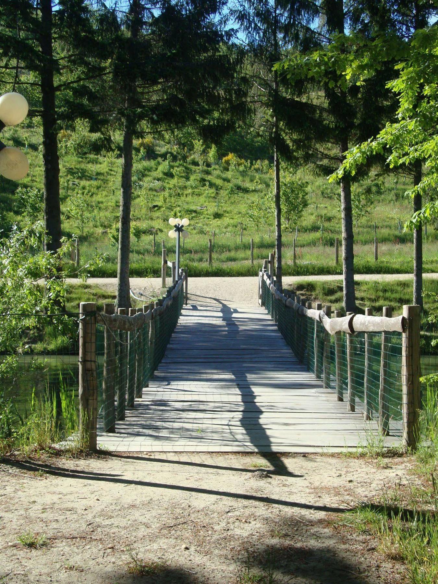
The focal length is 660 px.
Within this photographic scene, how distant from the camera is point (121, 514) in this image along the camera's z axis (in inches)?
156

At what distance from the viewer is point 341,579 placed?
10.2 ft

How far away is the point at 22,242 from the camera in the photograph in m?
8.23

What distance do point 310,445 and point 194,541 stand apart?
256cm

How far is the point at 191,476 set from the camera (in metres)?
4.91

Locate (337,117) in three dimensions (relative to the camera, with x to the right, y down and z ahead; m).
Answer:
(3.28, -4.82, 18.25)

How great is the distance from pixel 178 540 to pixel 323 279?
82.6 feet

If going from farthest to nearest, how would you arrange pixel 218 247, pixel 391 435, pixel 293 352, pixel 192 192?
pixel 192 192
pixel 218 247
pixel 293 352
pixel 391 435

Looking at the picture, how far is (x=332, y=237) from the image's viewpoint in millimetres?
40531

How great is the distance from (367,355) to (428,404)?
2.58 feet

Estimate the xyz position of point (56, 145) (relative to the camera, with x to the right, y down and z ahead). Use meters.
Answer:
(-4.62, -4.18, 18.78)

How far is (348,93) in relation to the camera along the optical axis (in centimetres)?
1827

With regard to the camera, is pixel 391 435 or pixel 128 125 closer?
pixel 391 435

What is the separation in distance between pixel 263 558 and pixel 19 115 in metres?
4.53

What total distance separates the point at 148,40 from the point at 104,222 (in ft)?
91.1

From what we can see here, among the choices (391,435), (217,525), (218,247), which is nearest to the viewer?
(217,525)

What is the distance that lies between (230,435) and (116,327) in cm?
150

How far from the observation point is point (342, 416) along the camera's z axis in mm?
7137

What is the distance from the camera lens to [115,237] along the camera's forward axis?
117ft

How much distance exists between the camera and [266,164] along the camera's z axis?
62250 mm

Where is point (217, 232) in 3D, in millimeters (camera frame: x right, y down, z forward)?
(-98, -4001, 44094)

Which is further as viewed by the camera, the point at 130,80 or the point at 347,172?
the point at 130,80

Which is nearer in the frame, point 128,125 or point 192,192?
point 128,125
